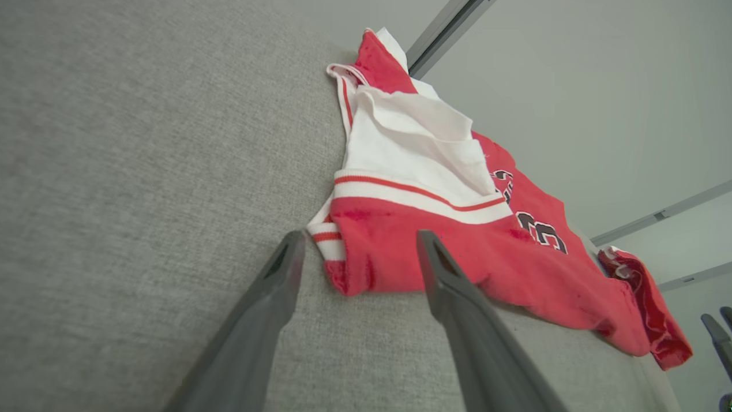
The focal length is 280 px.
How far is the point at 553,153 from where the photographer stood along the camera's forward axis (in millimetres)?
790

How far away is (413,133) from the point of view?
0.183 meters

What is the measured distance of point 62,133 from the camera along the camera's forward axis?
8.6cm

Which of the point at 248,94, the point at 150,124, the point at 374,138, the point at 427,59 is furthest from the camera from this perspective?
the point at 427,59

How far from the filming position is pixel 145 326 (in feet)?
0.243

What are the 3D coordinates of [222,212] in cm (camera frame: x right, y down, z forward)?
(-5.2, 0.2, 10.4)

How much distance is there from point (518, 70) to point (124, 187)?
29.06 inches

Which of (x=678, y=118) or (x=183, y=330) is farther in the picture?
(x=678, y=118)

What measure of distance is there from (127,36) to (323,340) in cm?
15.2

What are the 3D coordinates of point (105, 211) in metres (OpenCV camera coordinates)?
(-0.078, 0.002, 0.082)

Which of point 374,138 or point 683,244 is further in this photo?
point 683,244

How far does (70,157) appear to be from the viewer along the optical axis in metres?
0.084

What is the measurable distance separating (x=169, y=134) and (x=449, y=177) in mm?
156

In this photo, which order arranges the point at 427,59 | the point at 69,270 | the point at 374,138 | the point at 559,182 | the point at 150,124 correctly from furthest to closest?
the point at 559,182 → the point at 427,59 → the point at 374,138 → the point at 150,124 → the point at 69,270

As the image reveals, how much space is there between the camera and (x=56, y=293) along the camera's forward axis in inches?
2.63

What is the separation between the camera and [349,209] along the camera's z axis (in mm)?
129

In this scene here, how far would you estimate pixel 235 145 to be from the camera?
0.403ft

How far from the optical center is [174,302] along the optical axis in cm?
8.1

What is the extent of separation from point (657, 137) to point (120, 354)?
109.8 centimetres

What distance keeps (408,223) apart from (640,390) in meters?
0.357

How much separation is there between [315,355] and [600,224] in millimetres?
1272

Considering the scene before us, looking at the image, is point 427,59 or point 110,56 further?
point 427,59

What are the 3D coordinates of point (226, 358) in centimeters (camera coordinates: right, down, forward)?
(-3.0, 3.3, 5.9)
